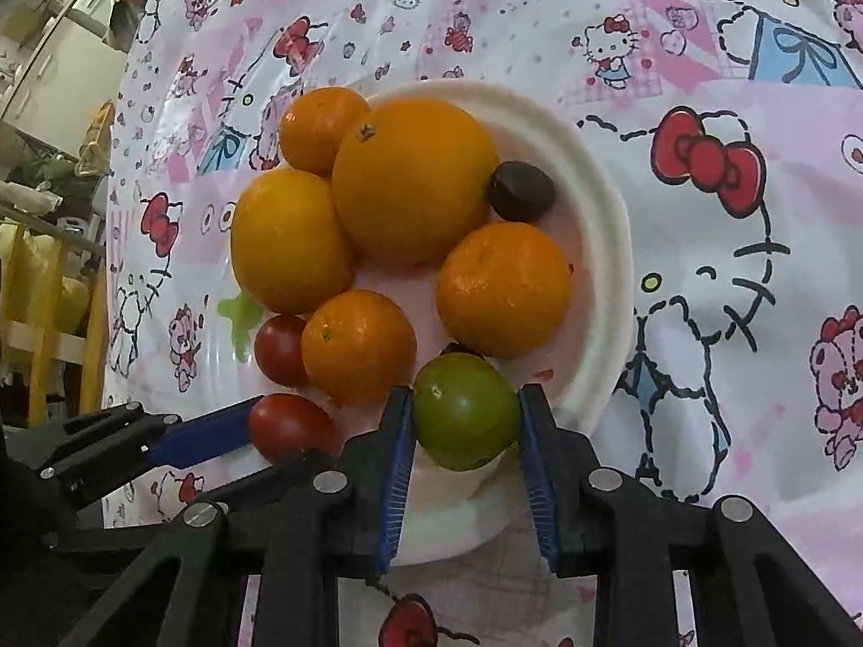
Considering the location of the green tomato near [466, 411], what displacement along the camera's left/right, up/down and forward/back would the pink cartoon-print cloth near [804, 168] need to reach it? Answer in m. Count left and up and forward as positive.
(0.110, -0.070, 0.001)
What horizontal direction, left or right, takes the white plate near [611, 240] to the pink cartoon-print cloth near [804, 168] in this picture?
right
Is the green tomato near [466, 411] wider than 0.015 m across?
yes
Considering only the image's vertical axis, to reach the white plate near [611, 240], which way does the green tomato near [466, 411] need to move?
up
